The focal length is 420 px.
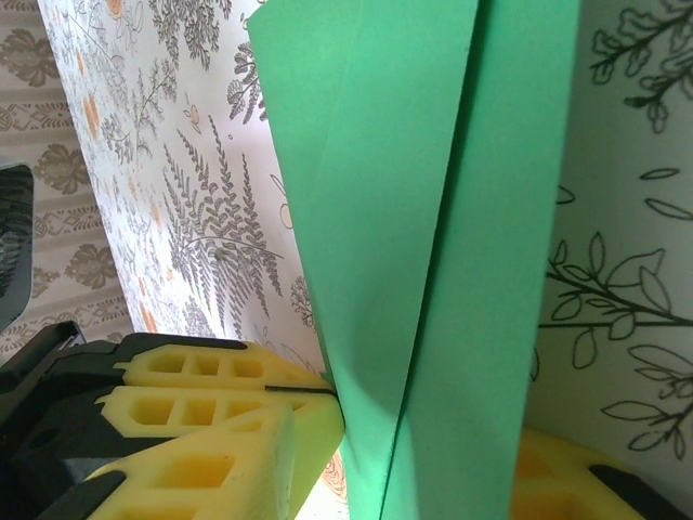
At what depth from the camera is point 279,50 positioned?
0.10 m

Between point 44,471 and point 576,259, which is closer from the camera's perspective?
point 576,259

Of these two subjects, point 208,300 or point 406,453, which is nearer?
point 406,453

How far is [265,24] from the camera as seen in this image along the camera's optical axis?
102mm

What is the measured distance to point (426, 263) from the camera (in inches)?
2.82

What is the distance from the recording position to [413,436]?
0.09 m

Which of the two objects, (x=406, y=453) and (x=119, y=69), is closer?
(x=406, y=453)

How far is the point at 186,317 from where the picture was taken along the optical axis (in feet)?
0.93

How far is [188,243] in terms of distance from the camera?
0.23 m

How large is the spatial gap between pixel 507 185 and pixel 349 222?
3.8 centimetres

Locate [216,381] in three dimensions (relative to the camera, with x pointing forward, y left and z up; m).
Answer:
(0.123, 0.039, -0.036)

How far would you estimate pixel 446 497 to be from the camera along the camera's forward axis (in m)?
0.07

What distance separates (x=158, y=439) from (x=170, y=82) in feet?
0.49

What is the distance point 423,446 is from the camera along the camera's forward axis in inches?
3.19

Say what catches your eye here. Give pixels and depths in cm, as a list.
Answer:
- paper (433, 218): 6.8 cm

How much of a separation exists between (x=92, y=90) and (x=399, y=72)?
1.191 ft

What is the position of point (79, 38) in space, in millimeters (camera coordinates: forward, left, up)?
(325, 210, 172)

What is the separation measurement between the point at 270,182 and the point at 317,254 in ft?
0.13
